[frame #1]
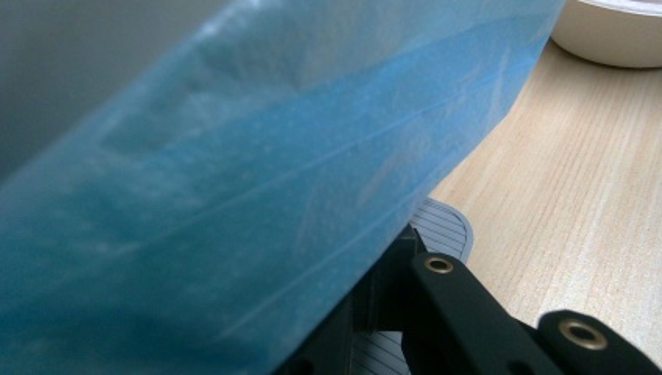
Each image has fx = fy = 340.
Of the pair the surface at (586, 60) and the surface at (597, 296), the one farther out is the surface at (586, 60).
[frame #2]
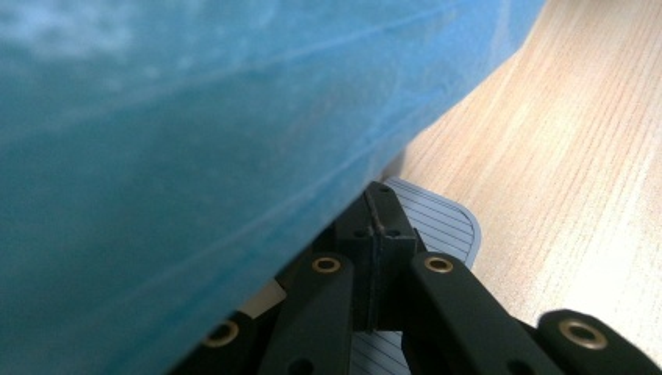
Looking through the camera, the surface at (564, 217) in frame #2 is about 0.115 m away.
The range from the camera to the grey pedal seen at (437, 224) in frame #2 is 0.119 m.
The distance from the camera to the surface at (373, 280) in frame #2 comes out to 0.076 m.
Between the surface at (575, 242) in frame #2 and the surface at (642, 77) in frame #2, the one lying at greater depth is the surface at (642, 77) in frame #2.
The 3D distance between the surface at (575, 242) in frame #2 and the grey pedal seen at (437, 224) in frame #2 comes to 0.044 m.
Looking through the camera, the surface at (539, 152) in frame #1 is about 0.164 m away.
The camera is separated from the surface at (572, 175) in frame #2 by 0.124 m.
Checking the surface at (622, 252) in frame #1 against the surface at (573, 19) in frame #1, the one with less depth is the surface at (622, 252) in frame #1.
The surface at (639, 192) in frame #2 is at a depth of 0.115 m.
